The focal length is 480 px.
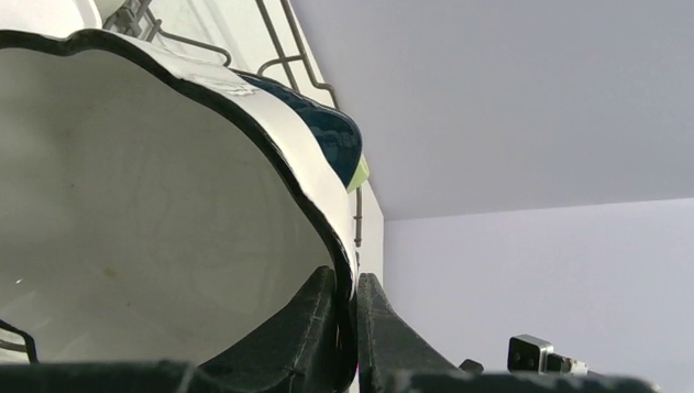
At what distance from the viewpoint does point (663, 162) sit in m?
0.926

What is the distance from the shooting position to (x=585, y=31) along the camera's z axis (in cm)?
66.8

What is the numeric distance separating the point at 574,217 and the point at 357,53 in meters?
0.671

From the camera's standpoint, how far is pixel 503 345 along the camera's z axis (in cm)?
98.3

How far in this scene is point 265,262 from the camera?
17.1 centimetres

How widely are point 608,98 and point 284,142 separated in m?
0.806

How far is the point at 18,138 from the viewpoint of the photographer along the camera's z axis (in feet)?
0.528

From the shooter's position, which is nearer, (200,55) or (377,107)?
(200,55)

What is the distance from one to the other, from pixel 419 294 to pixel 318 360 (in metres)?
1.037

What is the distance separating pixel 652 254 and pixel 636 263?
4.0 cm

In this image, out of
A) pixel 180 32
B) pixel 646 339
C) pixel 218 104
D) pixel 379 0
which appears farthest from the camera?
pixel 646 339

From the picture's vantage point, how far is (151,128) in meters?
0.170

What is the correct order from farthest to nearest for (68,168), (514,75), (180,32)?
(514,75) → (180,32) → (68,168)

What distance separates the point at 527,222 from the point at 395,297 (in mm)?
357

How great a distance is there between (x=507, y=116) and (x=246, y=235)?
0.747 metres

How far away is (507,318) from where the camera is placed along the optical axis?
3.304 feet

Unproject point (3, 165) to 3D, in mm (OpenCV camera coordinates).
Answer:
(-114, -10, 162)

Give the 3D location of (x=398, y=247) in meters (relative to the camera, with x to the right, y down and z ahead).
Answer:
(0.127, 0.125, 1.161)

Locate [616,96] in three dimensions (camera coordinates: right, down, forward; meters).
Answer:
(0.445, -0.165, 0.776)

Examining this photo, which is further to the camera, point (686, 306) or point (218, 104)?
point (686, 306)

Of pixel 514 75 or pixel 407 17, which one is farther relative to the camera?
pixel 514 75

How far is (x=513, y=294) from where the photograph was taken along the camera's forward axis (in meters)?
1.030

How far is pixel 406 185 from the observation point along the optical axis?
1.042 m
